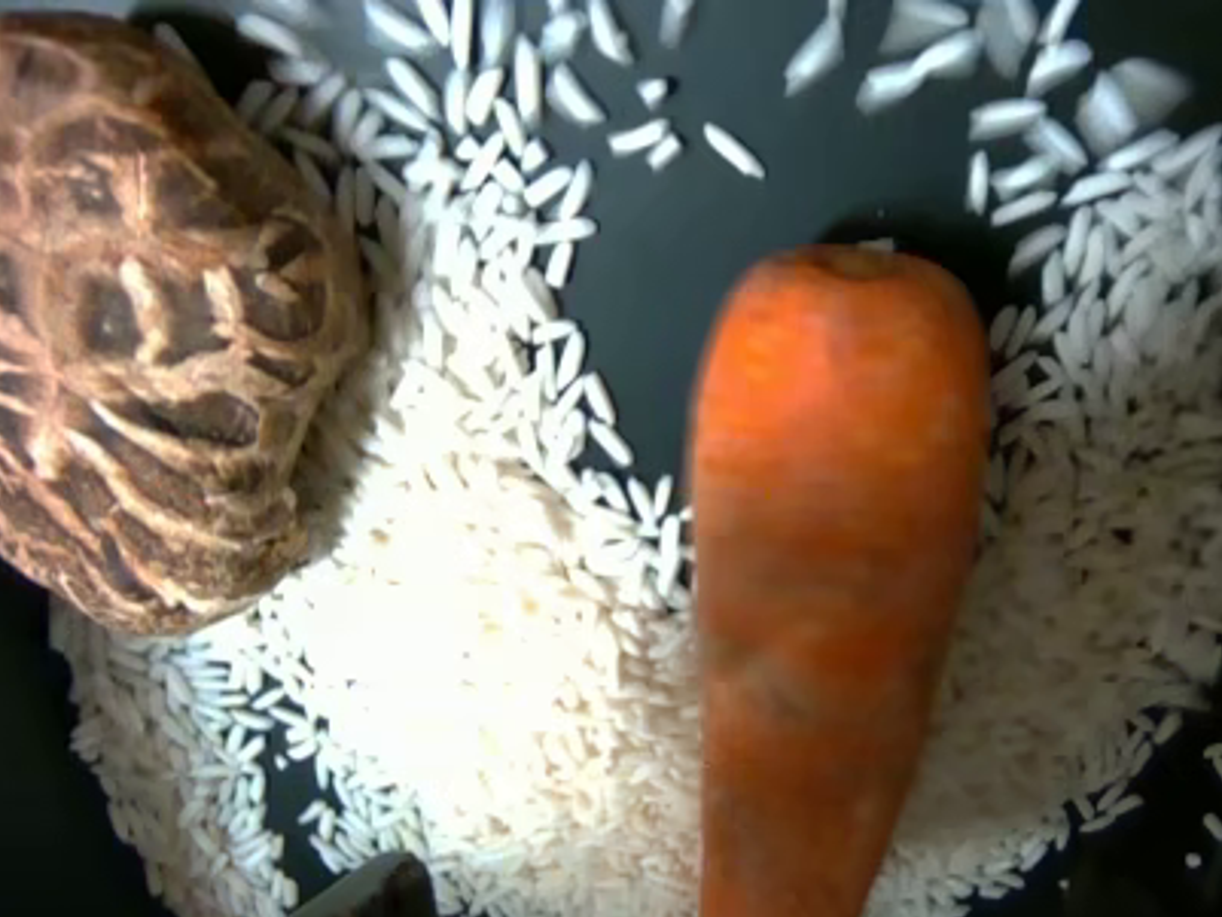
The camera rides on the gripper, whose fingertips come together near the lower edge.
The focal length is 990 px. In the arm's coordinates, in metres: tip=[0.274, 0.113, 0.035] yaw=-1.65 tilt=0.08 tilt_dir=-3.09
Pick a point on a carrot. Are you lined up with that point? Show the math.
Carrot: pixel (821, 610)
Where the gripper would land: (744, 766)
Error right in the picture ≈ 0.007 m
Error up in the picture ≈ 0.023 m
Picture right, in the arm's axes = (cos(yaw), sin(yaw)) = (cos(-1.65), sin(-1.65)) = (-0.079, -0.997)
Picture up, in the arm's axes = (-sin(yaw), cos(yaw)) = (0.997, -0.079)
Move = error right × picture right + error up × picture up = 0.007 × (-0.079, -0.997) + 0.023 × (0.997, -0.079) = (0.022, -0.009) m
Target = tip + move = (0.274, 0.113) + (0.022, -0.009) = (0.296, 0.104) m
Distance to move = √(0.022² + (-0.009)²) = 0.024 m
Lined up (within 0.02 m)? 0.024 ≥ 0.02, so no
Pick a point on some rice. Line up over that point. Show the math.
Rice: pixel (504, 671)
Where the gripper would land: (744, 766)
Error right in the picture ≈ -0.034 m
Error up in the picture ≈ -0.007 m, after correcting for the viewing angle (in raw pixels, the point is above the landing spot)
Picture right, in the arm's axes = (cos(yaw), sin(yaw)) = (cos(-1.65), sin(-1.65)) = (-0.079, -0.997)
Picture up, in the arm's axes = (-sin(yaw), cos(yaw)) = (0.997, -0.079)
Move = error right × picture right + error up × picture up = -0.034 × (-0.079, -0.997) + (-0.007) × (0.997, -0.079) = (-0.004, 0.034) m
Target = tip + move = (0.274, 0.113) + (-0.004, 0.034) = (0.270, 0.147) m
Distance to move = √((-0.004)² + 0.034²) = 0.034 m
Lined up before the move (within 0.02 m)? 0.034 ≥ 0.02, so no
